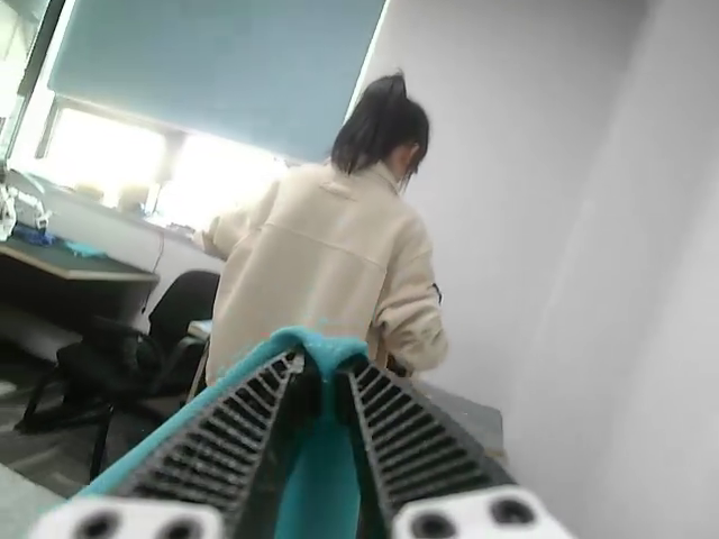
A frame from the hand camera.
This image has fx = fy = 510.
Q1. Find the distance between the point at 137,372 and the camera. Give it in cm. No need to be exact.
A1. 204 cm.

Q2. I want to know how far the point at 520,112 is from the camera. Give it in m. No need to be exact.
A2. 2.03 m.

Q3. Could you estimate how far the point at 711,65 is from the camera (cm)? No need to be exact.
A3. 155 cm.

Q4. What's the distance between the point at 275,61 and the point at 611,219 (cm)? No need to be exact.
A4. 154 cm.

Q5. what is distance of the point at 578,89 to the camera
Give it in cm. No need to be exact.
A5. 200 cm.

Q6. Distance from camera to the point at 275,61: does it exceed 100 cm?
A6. Yes.

